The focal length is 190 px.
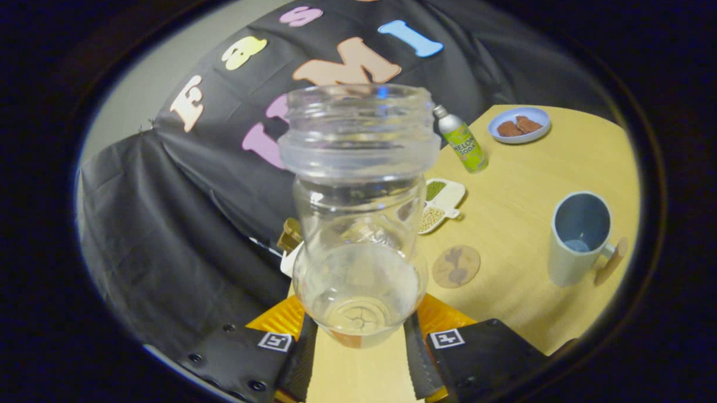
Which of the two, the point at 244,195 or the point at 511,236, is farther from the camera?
the point at 244,195

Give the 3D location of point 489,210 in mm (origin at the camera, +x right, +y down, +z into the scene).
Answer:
(249, 16, 308)

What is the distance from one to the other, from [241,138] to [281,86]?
28.9cm

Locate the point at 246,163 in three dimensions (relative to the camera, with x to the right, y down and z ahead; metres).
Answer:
(-0.461, -0.185, 0.695)

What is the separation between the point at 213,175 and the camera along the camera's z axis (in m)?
0.696

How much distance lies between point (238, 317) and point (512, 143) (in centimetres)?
114.5

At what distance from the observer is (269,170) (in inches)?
28.08

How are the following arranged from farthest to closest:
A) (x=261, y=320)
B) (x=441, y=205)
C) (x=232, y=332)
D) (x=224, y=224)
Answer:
1. (x=224, y=224)
2. (x=441, y=205)
3. (x=261, y=320)
4. (x=232, y=332)

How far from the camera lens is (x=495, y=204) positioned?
1.001 ft

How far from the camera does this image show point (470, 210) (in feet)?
1.135

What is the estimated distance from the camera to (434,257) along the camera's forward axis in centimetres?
32.4

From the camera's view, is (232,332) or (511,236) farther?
(511,236)

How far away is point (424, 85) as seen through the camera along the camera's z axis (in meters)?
0.606

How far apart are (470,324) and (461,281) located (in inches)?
8.35

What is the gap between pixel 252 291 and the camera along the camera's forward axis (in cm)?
63.8

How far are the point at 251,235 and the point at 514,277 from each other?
93.7cm

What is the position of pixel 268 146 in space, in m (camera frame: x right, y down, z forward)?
(-0.352, -0.254, 0.677)

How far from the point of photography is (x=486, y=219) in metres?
0.300

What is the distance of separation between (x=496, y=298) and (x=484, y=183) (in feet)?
0.957

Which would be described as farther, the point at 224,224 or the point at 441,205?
the point at 224,224

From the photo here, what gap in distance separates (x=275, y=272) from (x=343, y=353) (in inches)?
22.88

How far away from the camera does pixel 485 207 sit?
0.322m

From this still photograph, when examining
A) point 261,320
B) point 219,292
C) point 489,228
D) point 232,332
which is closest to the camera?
point 232,332
